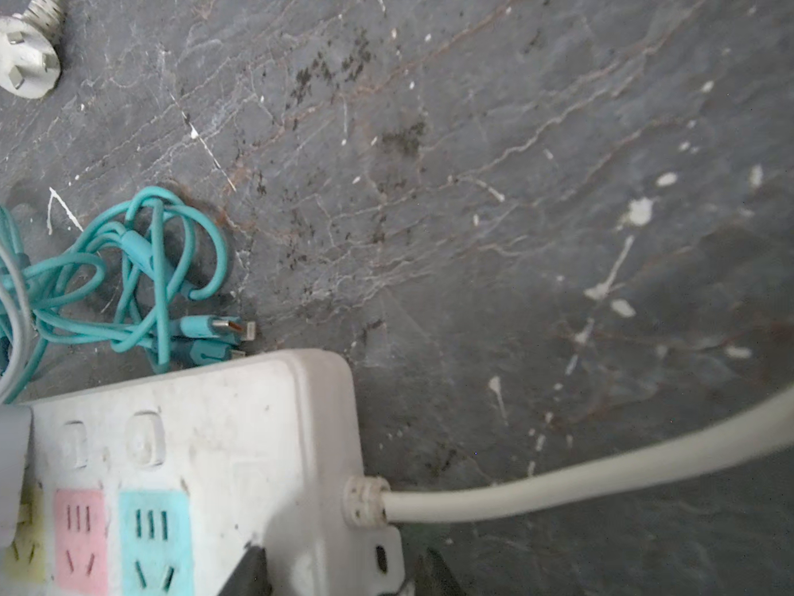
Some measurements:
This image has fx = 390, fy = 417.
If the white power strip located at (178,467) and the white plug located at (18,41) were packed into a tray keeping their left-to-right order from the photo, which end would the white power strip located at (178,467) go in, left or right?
Right.
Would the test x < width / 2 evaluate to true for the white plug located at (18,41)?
Yes.
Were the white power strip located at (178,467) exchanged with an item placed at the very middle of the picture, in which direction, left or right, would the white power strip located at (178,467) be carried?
Right.
